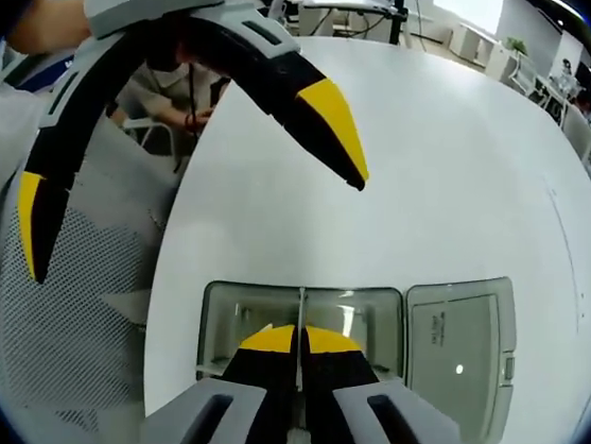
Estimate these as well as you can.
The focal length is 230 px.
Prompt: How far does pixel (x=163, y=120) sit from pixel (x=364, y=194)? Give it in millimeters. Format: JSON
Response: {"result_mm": 674}

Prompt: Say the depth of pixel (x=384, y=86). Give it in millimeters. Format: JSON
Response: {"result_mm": 298}

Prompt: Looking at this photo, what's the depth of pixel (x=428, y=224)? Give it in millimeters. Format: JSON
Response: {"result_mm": 181}

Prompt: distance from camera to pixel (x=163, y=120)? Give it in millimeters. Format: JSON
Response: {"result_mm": 570}

